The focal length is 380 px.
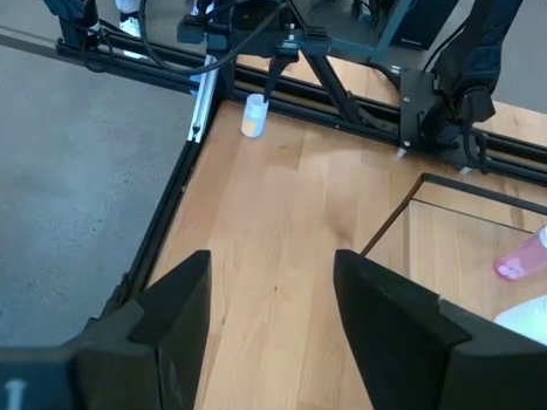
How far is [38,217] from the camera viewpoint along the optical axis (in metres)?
1.240

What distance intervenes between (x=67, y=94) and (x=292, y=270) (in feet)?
5.002

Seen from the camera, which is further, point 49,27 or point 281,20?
point 49,27

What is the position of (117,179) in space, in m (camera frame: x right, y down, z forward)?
(-0.587, -0.095, 1.385)

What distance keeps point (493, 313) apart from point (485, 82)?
32.7 cm

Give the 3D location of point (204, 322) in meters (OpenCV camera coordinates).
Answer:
(-0.017, 0.029, 0.093)

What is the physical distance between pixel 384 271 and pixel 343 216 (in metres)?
0.455

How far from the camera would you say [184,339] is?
2.85 inches

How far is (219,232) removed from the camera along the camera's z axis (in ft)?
1.604

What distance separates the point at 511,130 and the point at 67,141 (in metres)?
1.436

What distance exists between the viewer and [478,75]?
51.6 cm

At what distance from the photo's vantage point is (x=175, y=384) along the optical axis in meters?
0.067

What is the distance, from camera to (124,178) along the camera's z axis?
1394 mm

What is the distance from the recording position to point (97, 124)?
1508 millimetres

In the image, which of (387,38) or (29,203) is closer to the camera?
(29,203)

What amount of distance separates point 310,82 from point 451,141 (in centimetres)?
24.2

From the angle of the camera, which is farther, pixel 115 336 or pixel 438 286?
pixel 438 286

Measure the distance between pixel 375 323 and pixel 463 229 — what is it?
1.103 ft

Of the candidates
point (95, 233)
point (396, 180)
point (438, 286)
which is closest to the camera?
point (438, 286)

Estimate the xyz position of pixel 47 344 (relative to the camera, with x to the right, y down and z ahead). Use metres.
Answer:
(-0.659, 0.409, 1.045)

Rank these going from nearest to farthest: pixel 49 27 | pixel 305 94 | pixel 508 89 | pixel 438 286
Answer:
pixel 438 286
pixel 305 94
pixel 49 27
pixel 508 89

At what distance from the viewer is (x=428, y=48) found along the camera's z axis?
2122 millimetres

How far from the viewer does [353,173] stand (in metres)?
0.591
